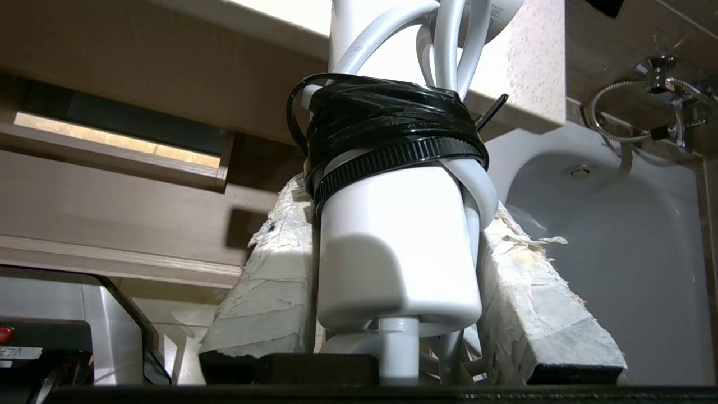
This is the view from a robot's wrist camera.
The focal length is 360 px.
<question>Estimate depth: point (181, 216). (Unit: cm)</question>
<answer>76.2 centimeters</answer>
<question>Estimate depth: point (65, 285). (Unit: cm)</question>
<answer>67.3 centimeters</answer>
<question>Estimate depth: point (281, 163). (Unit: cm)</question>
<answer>85.5 centimeters</answer>
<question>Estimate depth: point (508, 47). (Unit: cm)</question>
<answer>48.0 centimeters</answer>
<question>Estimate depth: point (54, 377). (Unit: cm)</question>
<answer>68.0 centimeters</answer>
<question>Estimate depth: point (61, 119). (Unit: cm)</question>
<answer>71.6 centimeters</answer>
